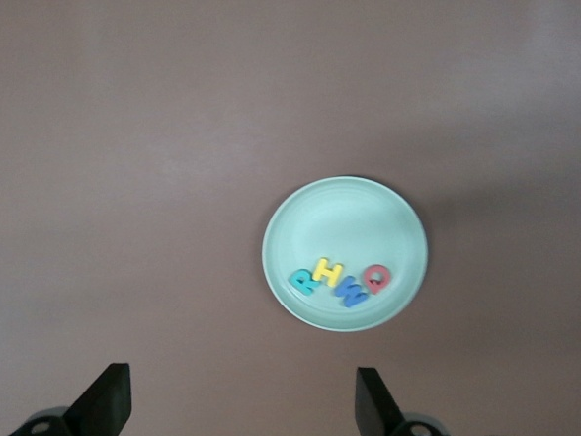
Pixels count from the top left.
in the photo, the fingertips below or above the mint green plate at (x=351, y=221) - below
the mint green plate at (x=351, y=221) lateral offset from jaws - right: 4.5 inches
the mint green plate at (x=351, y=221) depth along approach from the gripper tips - 13.0 inches
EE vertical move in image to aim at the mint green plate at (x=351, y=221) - up
